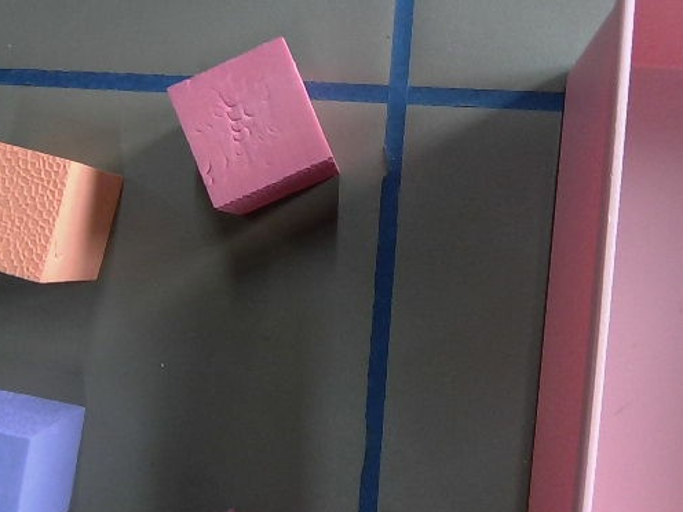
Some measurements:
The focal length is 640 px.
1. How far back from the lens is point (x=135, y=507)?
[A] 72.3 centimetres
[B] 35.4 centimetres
B
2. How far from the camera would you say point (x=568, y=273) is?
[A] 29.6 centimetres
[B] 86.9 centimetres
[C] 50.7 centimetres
A
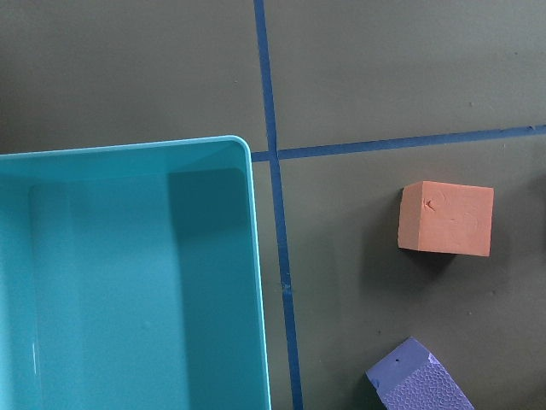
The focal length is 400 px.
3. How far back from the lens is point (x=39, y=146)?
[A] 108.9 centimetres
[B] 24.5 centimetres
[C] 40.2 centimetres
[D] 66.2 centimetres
C
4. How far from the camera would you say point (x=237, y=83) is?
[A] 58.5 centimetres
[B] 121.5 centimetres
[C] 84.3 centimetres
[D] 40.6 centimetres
D
